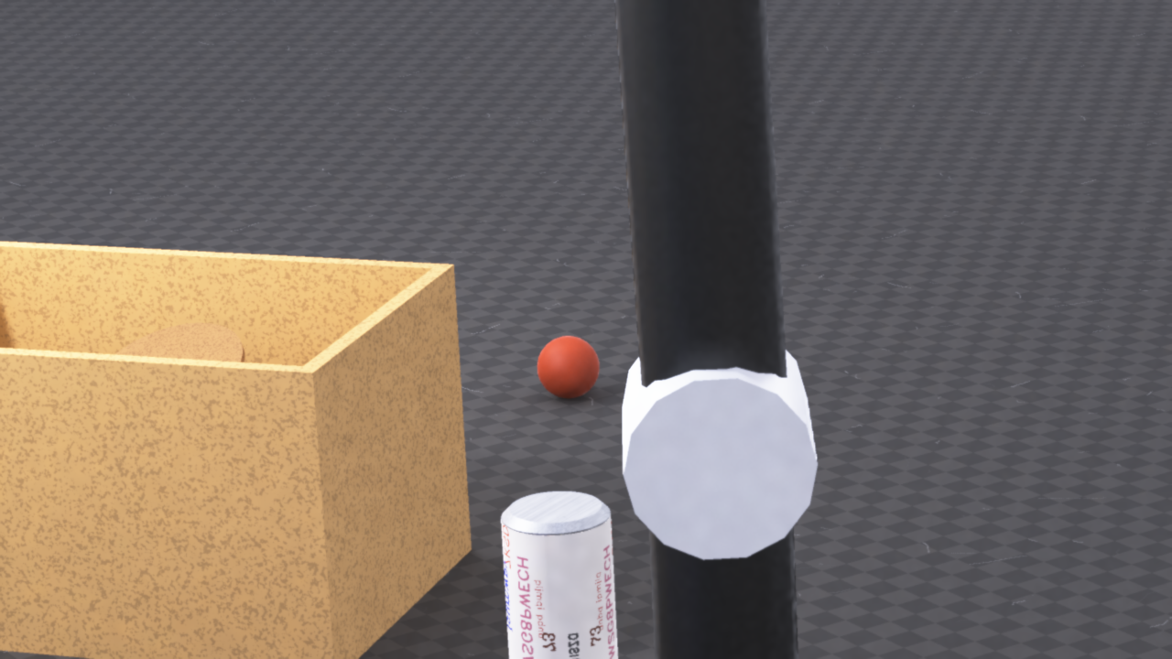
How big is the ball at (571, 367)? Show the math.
True size ≈ 3.9 cm
Edge pixels: (537, 367), (599, 367)
Size in the image = 599 - 537 = 62 px
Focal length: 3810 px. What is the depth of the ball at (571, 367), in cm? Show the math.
Distance from the camera = focal length · true size / size in the image = 3810 · 3.9 / 62 = 239.7 cm
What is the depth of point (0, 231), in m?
2.900
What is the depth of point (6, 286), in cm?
222.3
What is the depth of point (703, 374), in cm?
169.2
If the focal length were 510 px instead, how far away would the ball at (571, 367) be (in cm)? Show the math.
Distance from the camera = focal length · true size / size in the image = 510 · 3.9 / 62 = 32.1 cm
